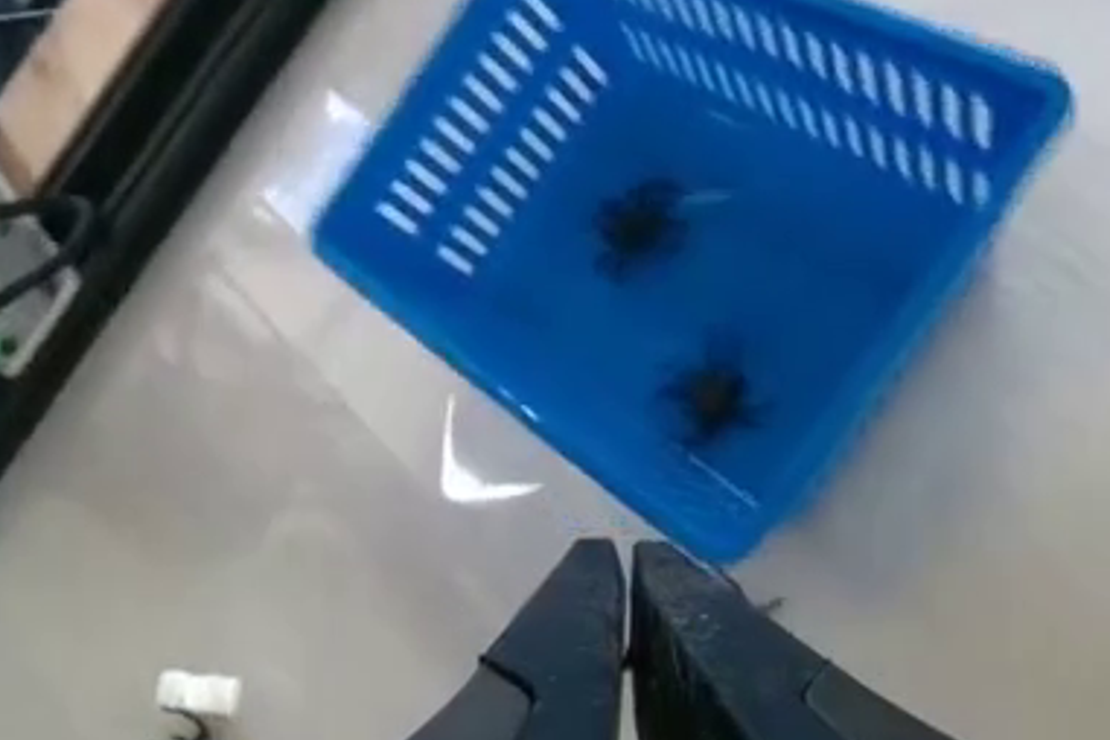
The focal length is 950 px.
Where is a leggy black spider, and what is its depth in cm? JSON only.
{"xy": [709, 391], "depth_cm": 24.7}
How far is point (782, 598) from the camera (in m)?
0.229
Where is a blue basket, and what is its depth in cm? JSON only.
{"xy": [668, 103], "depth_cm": 27.8}
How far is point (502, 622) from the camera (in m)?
0.264
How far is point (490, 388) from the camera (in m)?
0.213
